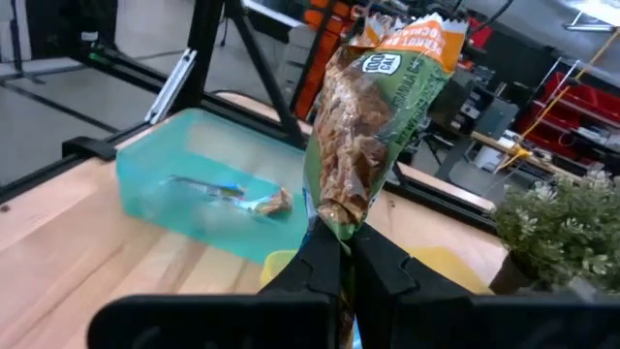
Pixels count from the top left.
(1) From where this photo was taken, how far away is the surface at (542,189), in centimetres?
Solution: ~37.2cm.
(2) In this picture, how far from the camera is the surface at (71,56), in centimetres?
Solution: ~59.5cm.
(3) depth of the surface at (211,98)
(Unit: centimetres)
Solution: ~63.4cm.
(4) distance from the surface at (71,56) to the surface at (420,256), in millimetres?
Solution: ~709mm.
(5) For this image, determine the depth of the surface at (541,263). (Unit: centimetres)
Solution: ~35.3cm.
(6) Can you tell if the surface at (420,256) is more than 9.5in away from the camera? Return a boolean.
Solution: True
